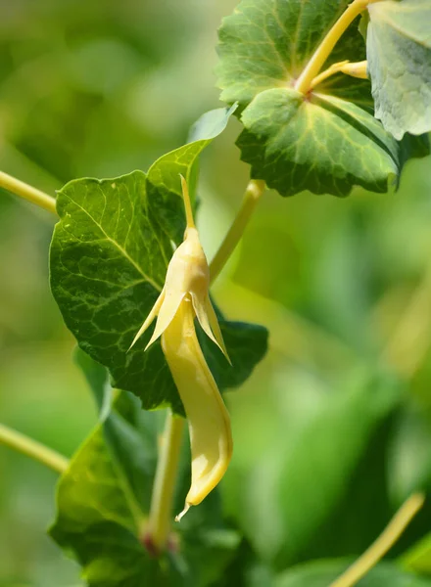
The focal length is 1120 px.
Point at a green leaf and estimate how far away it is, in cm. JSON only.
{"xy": [132, 270], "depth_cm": 21.4}
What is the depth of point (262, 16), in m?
0.22
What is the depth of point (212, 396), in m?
0.20
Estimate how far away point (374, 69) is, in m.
0.20
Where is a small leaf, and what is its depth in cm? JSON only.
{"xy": [316, 145], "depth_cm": 21.6}
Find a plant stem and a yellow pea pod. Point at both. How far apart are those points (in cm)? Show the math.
Plant stem: pixel (165, 482), depth ≈ 24.1 cm
Yellow pea pod: pixel (190, 359), depth ≈ 19.3 cm
Gap across the image ≈ 3.0 cm
Depth gap = 24.1 - 19.3 = 4.8 cm
Distance = sqrt(gap across the image^2 + depth gap^2) = sqrt(3.0^2 + 4.8^2) = 5.7 cm
